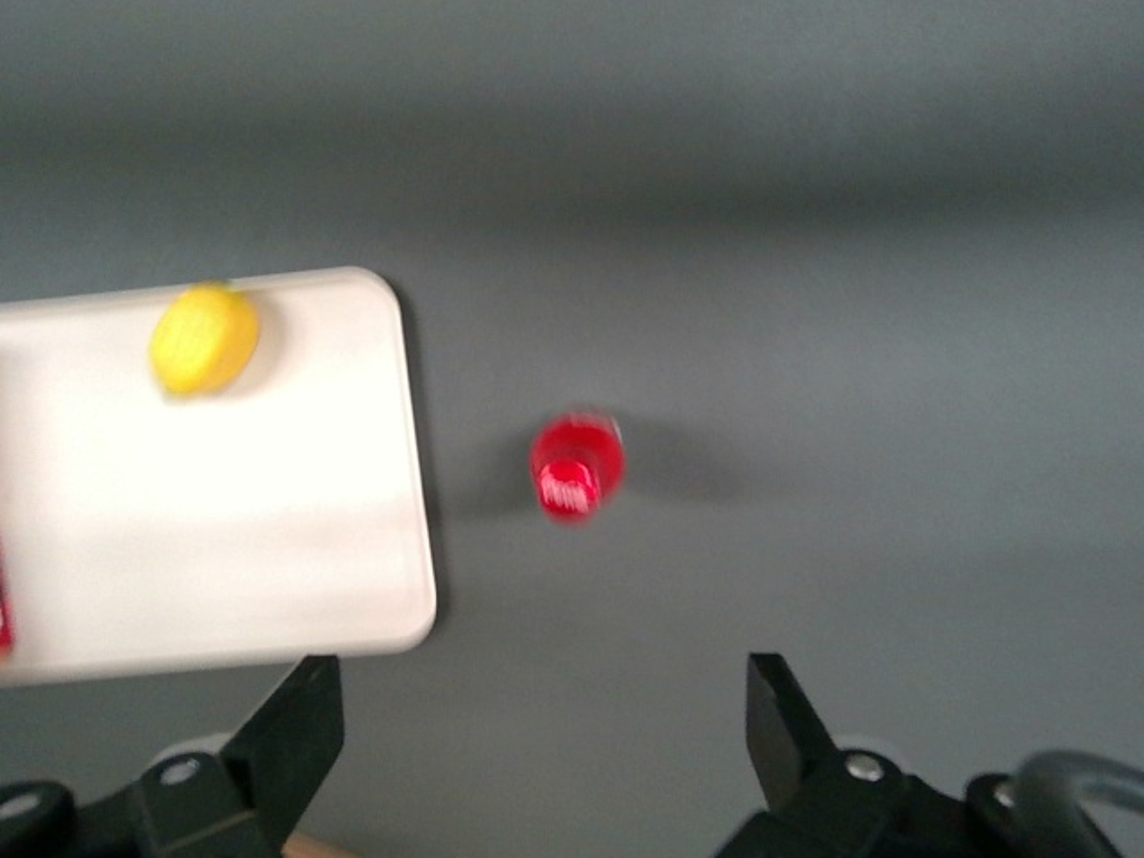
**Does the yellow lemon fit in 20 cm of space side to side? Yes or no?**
Yes.

